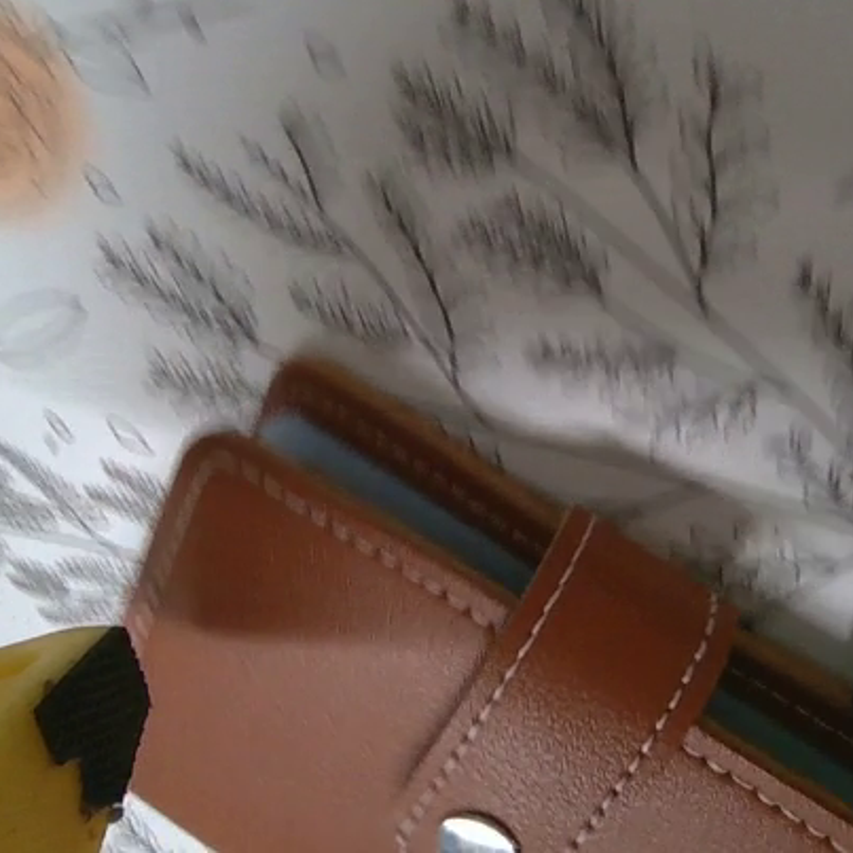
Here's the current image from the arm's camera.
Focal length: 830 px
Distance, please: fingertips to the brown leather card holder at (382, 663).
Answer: The distance separating the brown leather card holder at (382, 663) from the fingertips is 14 millimetres.
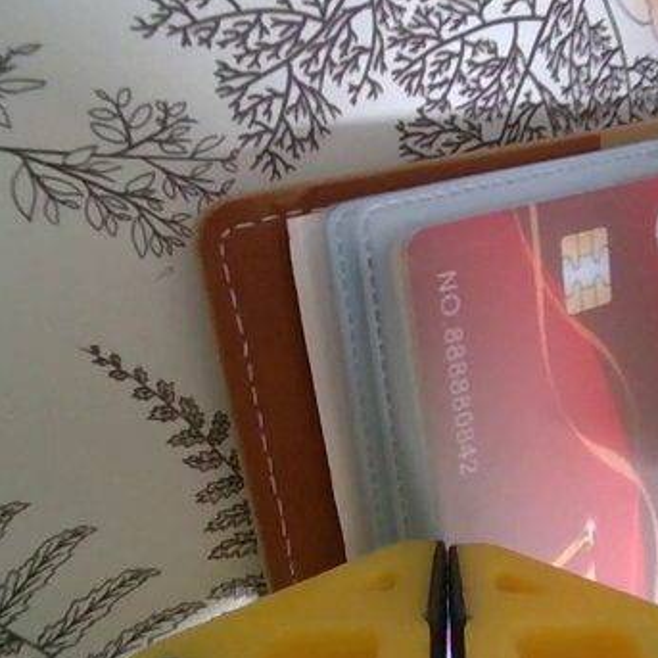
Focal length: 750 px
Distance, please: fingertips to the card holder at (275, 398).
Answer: The distance separating the card holder at (275, 398) from the fingertips is 31 millimetres.
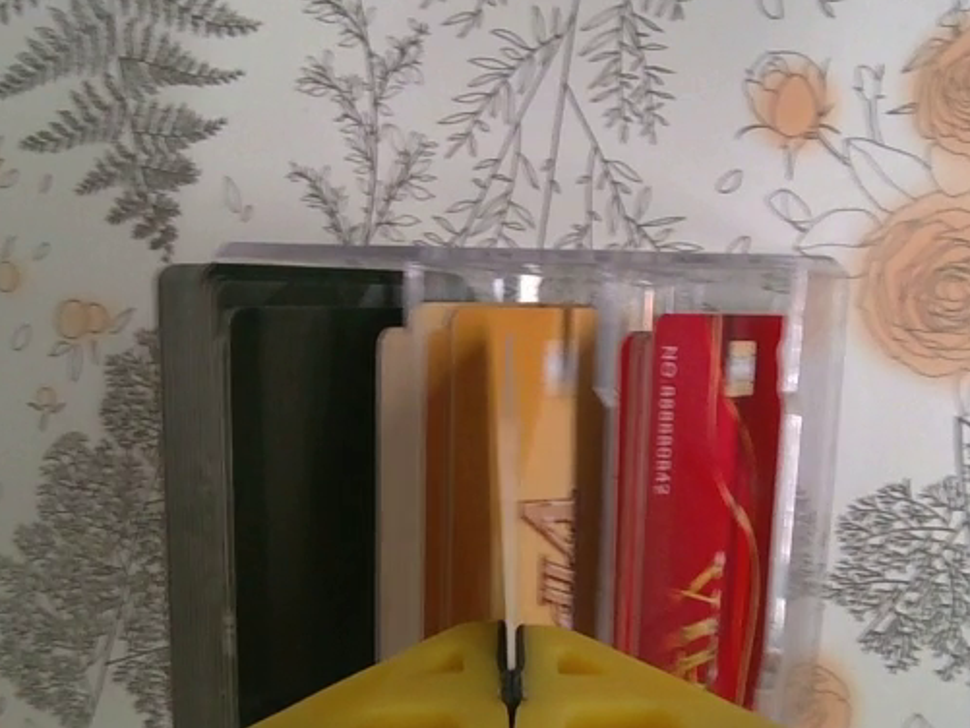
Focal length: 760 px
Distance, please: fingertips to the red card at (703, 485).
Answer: The distance separating the red card at (703, 485) from the fingertips is 65 millimetres.
